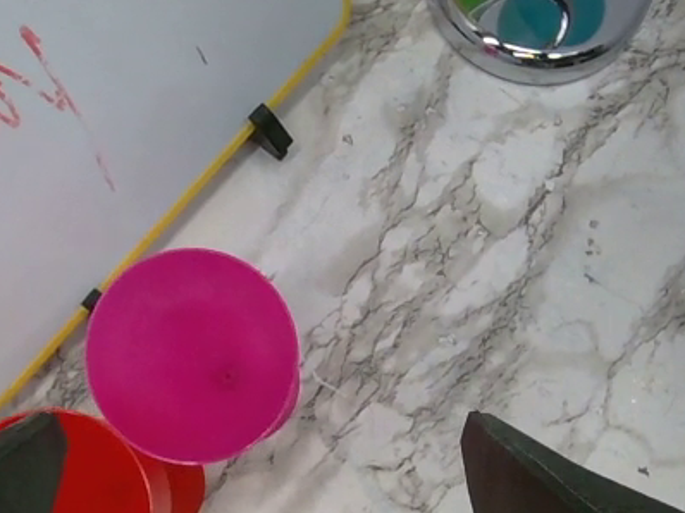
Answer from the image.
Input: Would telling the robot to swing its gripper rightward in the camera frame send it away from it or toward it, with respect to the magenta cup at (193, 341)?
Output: away from it
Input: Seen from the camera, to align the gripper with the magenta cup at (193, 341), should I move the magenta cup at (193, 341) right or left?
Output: right
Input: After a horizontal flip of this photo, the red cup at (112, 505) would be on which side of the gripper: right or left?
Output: right
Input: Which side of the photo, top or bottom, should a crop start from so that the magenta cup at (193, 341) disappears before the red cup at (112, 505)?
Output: top
